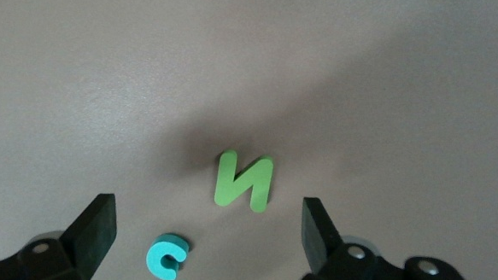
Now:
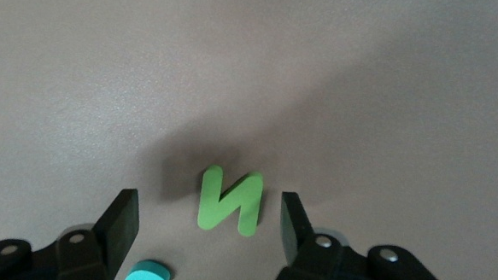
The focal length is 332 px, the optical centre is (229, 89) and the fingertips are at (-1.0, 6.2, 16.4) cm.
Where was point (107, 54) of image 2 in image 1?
[135, 49]
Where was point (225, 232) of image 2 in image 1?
[238, 208]
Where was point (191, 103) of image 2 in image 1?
[210, 94]
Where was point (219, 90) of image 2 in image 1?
[235, 83]
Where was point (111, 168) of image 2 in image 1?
[137, 151]
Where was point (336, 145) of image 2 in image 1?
[339, 132]
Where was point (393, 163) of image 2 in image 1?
[389, 149]
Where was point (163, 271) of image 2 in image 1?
[183, 243]
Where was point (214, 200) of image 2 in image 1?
[229, 180]
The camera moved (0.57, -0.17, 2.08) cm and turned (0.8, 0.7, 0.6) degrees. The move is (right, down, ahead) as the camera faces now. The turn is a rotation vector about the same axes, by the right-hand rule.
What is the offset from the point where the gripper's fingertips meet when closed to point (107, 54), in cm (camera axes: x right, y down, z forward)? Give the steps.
Same point in image 1: (135, 49)
Lens distortion: small
With the camera's turn undone = (135, 49) rotated by (-0.8, -0.7, -0.6) degrees = (130, 55)
Shift in x = 130 - 107 = 23 px
Pixels from centre = 130 - 229 = -99 px
Depth = (focal length × move right - pixels from centre × move ahead) / shift = (332 × 0.57 - (-99) × 2.08) / 23 = (189.24 - (-205.92)) / 23 = 395.16 / 23 = 17.2 cm
Right of the camera = (x - centre x) × depth / focal length = (107 - 229) × 17.2 / 332 = -6.3 cm
Down from the camera = (y - centre y) × depth / focal length = (54 - 89) × 17.2 / 332 = -1.8 cm
From the fingertips = (right, down, depth) - fingertips = (-6.3, -1.8, 17.2) - (-1.0, 6.2, 16.4) = (-5.3, -8.0, 0.8) cm
Between the fingers? no
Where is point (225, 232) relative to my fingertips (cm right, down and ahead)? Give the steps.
Same point in image 1: (238, 208)
Lens distortion: small
With the camera's turn undone = (238, 208) rotated by (-0.8, -0.7, -0.6) degrees = (235, 213)
Shift in y = 213 - 232 = -19 px
Pixels from centre = 213 - 89 = 124 px
Depth = (focal length × move down - pixels from centre × move ahead) / shift = (332 × (-0.17) - 124 × 2.08) / (-19) = (-56.44 - 257.92) / (-19) = -314.36 / (-19) = 16.5 cm
Right of the camera = (x - centre x) × depth / focal length = (225 - 229) × 16.5 / 332 = -0.2 cm
Down from the camera = (y - centre y) × depth / focal length = (232 - 89) × 16.5 / 332 = 7.1 cm
From the fingertips = (right, down, depth) - fingertips = (-0.2, 7.1, 16.5) - (-1.0, 6.2, 16.4) = (0.8, 0.9, 0.1) cm
Between the fingers? yes
